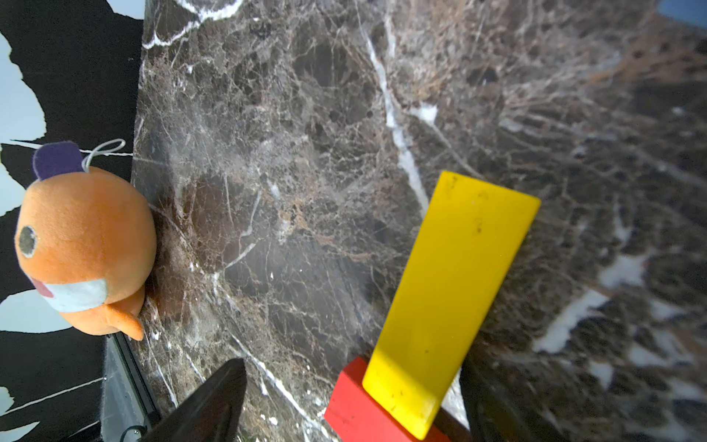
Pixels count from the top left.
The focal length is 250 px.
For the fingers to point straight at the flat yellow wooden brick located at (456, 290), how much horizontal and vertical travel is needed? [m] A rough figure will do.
Right 0.04 metres, up 0.03 metres.
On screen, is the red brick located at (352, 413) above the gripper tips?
No.
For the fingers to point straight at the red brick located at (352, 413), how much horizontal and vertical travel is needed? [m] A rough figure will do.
Right 0.00 metres, down 0.03 metres.
